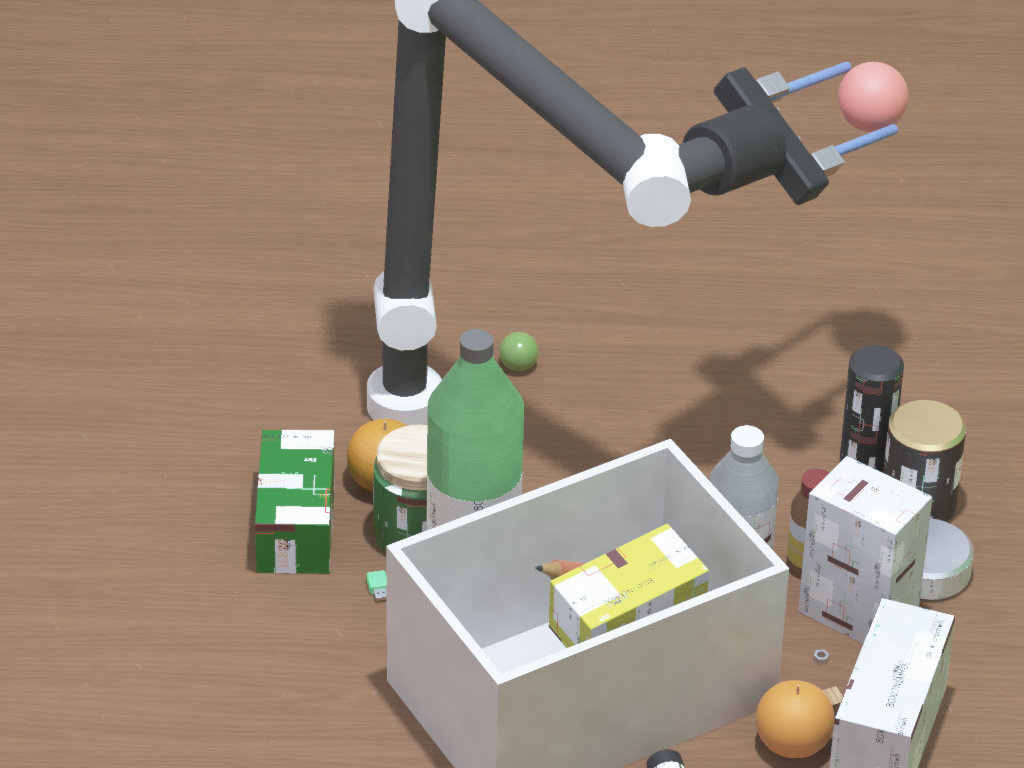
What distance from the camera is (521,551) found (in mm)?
3511

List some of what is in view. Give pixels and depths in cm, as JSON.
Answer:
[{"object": "box", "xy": [295, 502], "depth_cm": 362.2}, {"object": "ball", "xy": [872, 96], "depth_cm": 359.2}]

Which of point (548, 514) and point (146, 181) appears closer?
point (548, 514)

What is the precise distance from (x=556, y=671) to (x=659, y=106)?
106.1 cm

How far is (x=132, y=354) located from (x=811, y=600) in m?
0.763

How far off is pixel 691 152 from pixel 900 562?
0.428 m

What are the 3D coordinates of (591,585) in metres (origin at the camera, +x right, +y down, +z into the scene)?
(0.071, 0.181, 3.427)

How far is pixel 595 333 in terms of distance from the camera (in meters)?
3.920

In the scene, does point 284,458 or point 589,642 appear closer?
point 589,642

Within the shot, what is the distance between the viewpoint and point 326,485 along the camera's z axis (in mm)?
3641

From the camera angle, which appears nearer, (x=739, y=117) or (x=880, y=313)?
(x=739, y=117)

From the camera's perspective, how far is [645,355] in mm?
3895

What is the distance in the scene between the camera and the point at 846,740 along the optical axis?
3.387 m

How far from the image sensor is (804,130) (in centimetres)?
419.1

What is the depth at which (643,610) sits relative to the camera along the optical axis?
3422 millimetres

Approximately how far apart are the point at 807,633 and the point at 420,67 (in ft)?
2.107

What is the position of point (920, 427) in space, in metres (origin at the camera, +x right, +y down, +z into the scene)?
(0.390, 0.042, 3.651)

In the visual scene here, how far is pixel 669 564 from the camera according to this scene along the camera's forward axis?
11.302 ft
